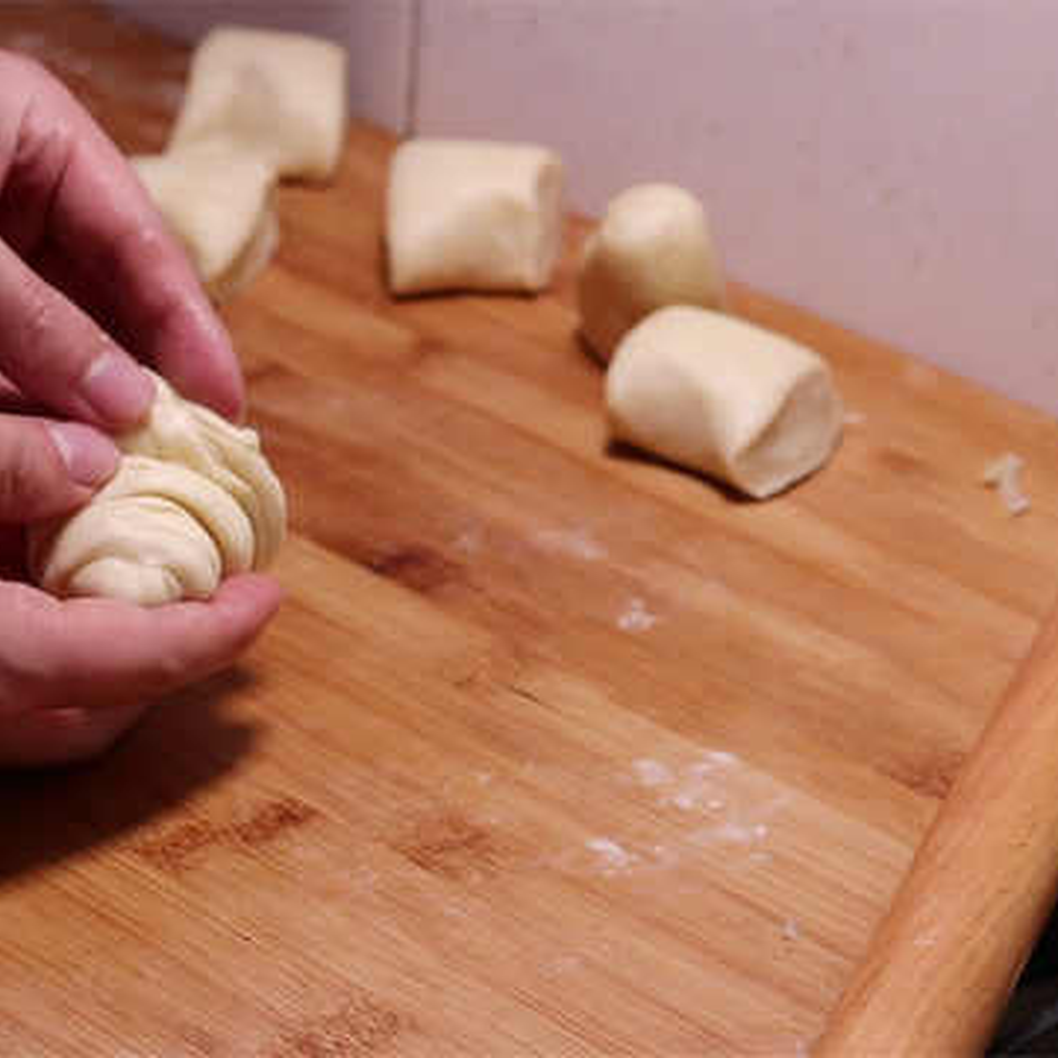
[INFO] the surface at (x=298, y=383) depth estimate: 81.3 cm
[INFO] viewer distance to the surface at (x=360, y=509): 76.2 cm
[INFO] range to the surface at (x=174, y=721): 69.7 cm
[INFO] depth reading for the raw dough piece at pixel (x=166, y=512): 66.4 cm
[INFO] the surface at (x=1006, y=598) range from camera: 73.8 cm
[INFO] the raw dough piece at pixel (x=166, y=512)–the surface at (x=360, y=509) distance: 11.1 cm
